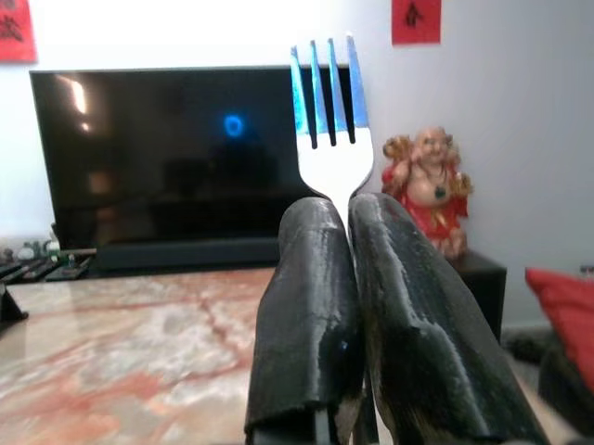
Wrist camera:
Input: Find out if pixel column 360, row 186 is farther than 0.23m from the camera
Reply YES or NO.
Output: NO.
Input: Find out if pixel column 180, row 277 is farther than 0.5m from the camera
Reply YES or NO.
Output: YES.
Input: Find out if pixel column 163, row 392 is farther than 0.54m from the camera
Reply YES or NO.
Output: NO.
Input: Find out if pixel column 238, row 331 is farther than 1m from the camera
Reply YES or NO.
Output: NO.
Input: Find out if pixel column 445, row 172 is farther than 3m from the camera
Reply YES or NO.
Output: NO.
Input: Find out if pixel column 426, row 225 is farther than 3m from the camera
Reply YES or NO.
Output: NO.
